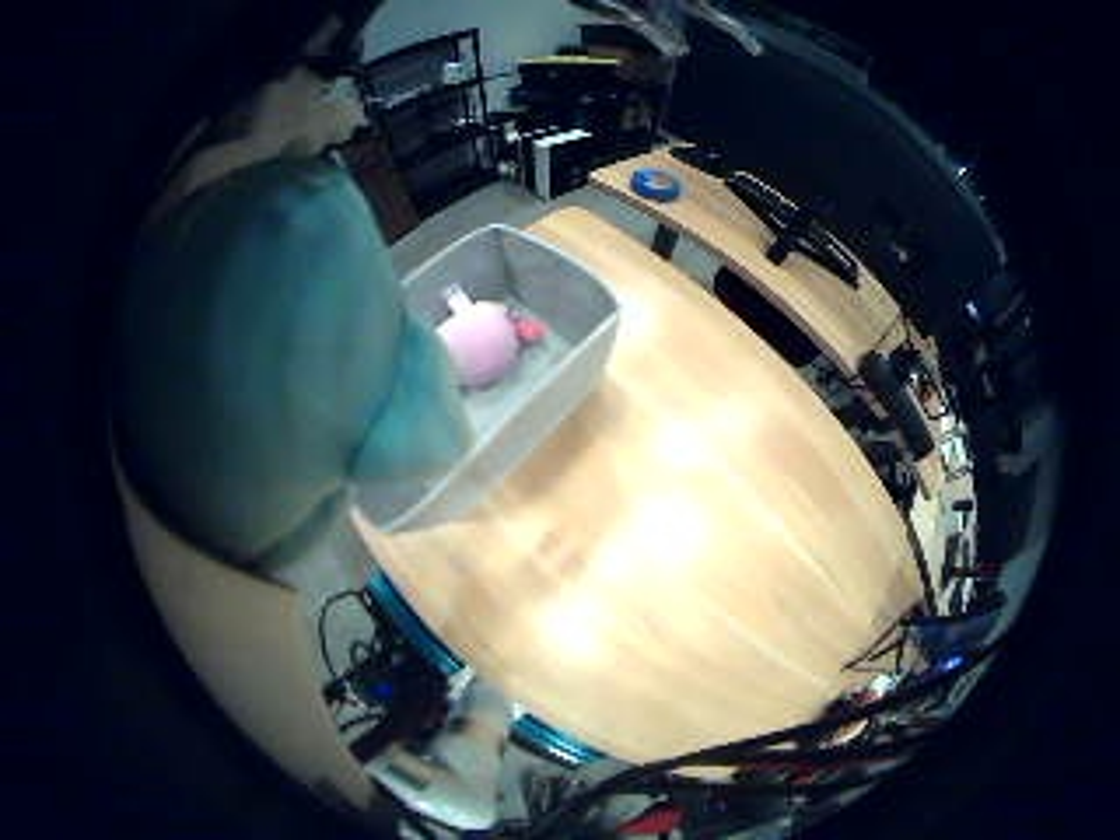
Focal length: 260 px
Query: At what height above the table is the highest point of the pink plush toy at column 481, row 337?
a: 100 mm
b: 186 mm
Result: a
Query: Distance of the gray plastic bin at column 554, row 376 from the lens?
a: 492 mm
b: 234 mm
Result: b
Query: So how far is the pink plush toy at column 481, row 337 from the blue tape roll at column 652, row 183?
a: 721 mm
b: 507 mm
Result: b
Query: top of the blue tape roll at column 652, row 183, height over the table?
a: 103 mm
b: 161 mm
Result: a
